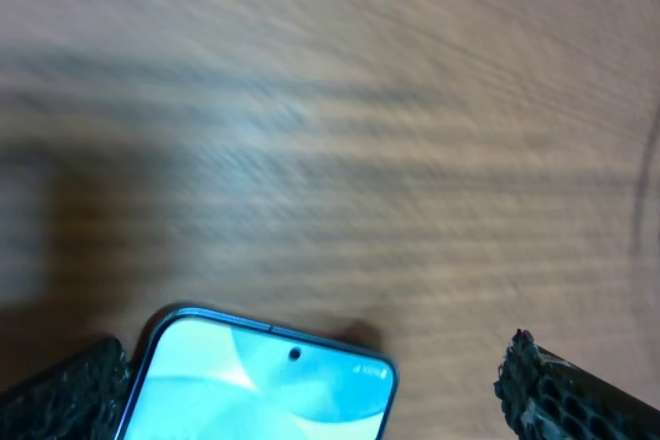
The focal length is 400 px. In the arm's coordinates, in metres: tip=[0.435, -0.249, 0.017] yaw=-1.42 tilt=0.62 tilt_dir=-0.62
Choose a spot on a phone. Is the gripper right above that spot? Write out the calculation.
Phone: at (242, 379)
Where the gripper would land: (285, 336)
Error right in the image ≈ -0.013 m
Error up in the image ≈ -0.011 m
Image right, in the arm's axes = (cos(yaw), sin(yaw)) = (cos(-1.42), sin(-1.42)) = (0.150, -0.989)
Image up, in the arm's axes = (-sin(yaw), cos(yaw)) = (0.989, 0.150)
Move = error right * image right + error up * image up = -0.013 * (0.150, -0.989) + (-0.011) * (0.989, 0.150) = (-0.013, 0.011) m
Goal = tip + move = (0.435, -0.249) + (-0.013, 0.011) = (0.422, -0.238) m
Length of the move = sqrt((-0.013)^2 + 0.011^2) = 0.017 m
Lined up (within 0.02 m)? 0.017 < 0.02, so yes
